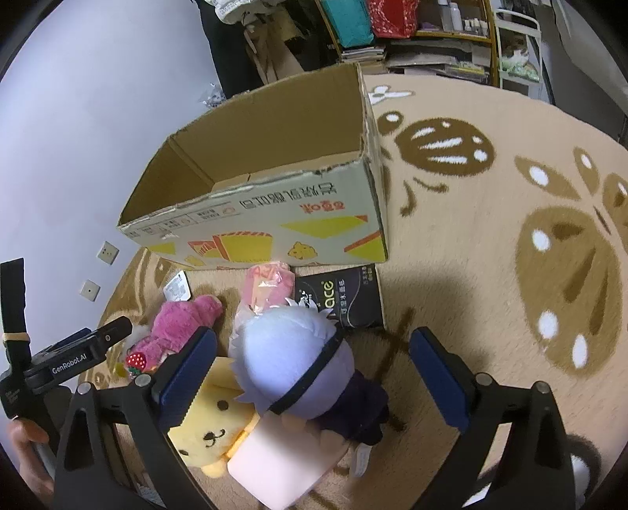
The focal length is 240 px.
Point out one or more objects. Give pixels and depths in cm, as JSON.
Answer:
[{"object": "cardboard box", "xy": [275, 204], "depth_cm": 13.4}, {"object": "pink packet", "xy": [271, 283], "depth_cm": 19.2}, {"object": "yellow dog plush", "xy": [212, 432], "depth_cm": 10.6}, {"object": "carpet", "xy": [491, 275], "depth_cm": 15.0}, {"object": "white-haired doll", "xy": [298, 365], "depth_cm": 11.0}, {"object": "dark tissue pack", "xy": [345, 302], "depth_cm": 16.5}]

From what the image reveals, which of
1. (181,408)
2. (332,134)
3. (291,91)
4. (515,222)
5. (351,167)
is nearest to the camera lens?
(181,408)

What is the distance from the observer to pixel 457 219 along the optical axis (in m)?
0.181

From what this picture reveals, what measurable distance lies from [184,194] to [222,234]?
0.522ft

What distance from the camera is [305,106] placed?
0.205 metres

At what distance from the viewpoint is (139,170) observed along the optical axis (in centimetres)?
83.3

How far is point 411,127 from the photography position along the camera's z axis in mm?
250

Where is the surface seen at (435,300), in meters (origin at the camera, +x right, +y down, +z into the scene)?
(0.090, 0.030, 0.161)

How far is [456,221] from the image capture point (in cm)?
18.0

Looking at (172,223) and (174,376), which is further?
(172,223)

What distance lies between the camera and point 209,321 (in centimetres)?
19.7

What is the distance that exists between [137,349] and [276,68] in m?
1.154

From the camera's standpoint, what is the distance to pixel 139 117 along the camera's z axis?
721 millimetres

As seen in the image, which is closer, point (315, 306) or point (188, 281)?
point (315, 306)

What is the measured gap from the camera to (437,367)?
0.078 m

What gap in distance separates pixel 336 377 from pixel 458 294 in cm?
11.0

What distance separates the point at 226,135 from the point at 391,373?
0.289 m

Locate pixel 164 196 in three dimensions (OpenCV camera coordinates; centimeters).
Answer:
(-17.9, -7.7, 24.4)
